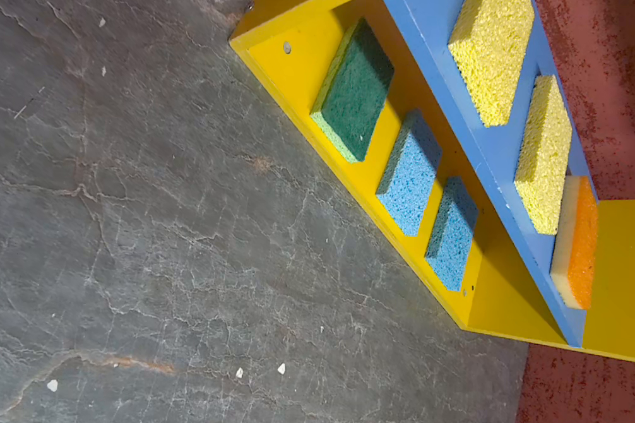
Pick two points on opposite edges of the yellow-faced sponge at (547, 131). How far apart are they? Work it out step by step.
Real size: about 12.9 cm
Edge pixels: (533, 223), (556, 81)
Apparent size = sqrt((556 - 533)^2 + (223 - 81)^2) = 144 px
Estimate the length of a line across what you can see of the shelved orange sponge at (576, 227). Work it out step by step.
Real size: about 13.0 cm
Edge pixels: (569, 306), (581, 176)
Apparent size = sqrt((581 - 569)^2 + (306 - 176)^2) = 131 px
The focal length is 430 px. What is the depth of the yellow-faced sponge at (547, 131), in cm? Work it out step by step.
Distance = focal length * real size / apparent size = 430 * 12.9 / 144 = 38.5 cm
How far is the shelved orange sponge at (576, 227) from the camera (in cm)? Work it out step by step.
Distance = focal length * real size / apparent size = 430 * 13.0 / 131 = 42.7 cm
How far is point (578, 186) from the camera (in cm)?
45.4
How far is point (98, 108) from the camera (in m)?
0.272
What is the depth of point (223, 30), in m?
0.340
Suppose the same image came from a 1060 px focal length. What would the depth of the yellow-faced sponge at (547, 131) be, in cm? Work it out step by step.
Distance = focal length * real size / apparent size = 1060 * 12.9 / 144 = 95.0 cm
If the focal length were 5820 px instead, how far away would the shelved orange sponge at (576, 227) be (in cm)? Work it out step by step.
Distance = focal length * real size / apparent size = 5820 * 13.0 / 131 = 577.6 cm
